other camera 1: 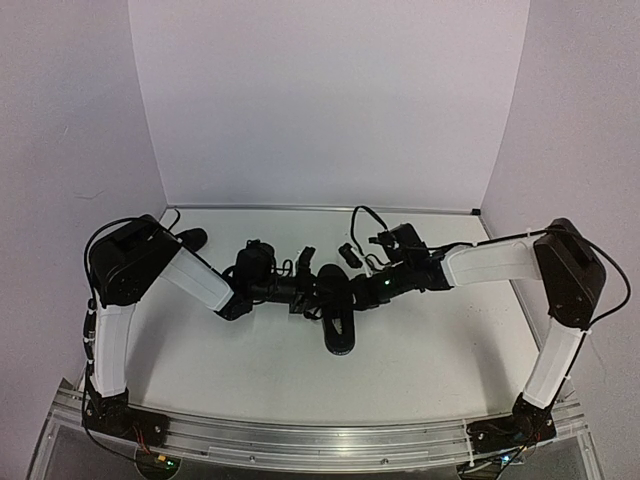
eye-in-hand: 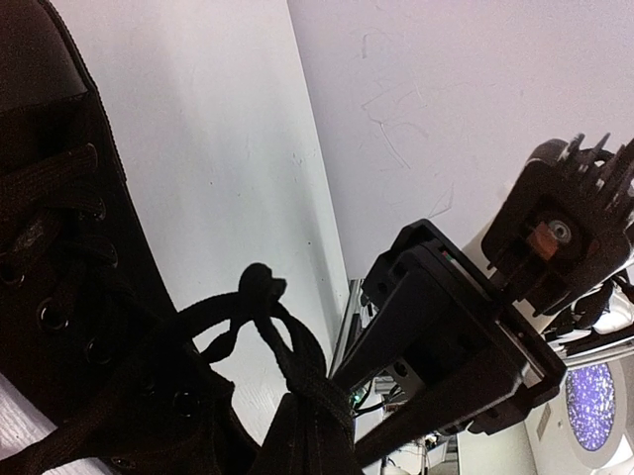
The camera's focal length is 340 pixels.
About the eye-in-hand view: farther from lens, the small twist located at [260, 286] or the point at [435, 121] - The point at [435, 121]
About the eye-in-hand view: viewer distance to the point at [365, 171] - 0.600 m
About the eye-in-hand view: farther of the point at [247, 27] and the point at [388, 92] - The point at [388, 92]
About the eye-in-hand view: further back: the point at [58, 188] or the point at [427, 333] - The point at [427, 333]
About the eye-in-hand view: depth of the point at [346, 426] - 0.074 m
